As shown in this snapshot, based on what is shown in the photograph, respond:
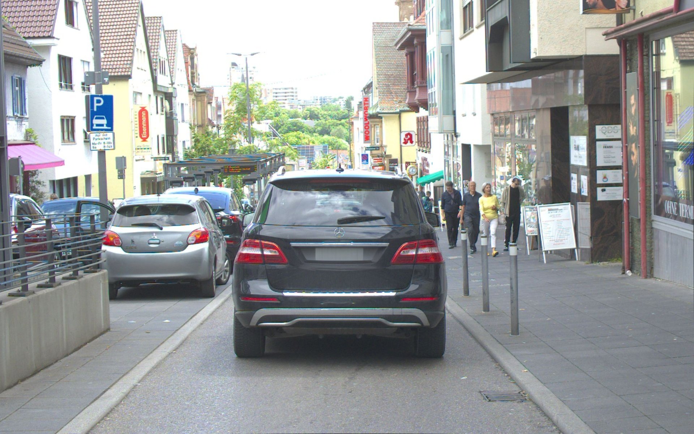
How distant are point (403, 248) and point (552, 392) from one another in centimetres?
185

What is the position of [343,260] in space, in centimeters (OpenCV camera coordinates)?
(-1, 40, 1045)

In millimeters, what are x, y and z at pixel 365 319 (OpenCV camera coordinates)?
(178, 879, 10257)

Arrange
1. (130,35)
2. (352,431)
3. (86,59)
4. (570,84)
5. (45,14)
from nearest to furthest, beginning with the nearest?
1. (352,431)
2. (570,84)
3. (45,14)
4. (86,59)
5. (130,35)

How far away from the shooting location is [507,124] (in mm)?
34553

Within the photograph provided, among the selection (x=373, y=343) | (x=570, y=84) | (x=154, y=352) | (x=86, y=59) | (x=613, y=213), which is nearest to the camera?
(x=154, y=352)

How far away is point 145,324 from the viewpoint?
1416 centimetres

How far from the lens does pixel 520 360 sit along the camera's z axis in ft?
36.3

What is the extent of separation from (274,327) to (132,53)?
6532 centimetres

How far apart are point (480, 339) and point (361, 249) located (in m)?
3.13

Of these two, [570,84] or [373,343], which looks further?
[570,84]

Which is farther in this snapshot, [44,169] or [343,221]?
[44,169]

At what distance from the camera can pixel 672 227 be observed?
56.2 ft

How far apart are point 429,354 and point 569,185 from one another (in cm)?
1540

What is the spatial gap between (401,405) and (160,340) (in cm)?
434

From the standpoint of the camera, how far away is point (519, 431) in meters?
8.03

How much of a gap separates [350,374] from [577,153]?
16.1m

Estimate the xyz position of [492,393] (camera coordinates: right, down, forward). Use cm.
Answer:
(113, 138, 948)

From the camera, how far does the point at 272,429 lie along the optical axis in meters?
8.03

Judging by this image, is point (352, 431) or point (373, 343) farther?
point (373, 343)

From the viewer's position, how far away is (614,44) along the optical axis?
71.3ft

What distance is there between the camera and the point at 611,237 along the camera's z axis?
2199cm

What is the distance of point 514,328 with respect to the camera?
13534 mm
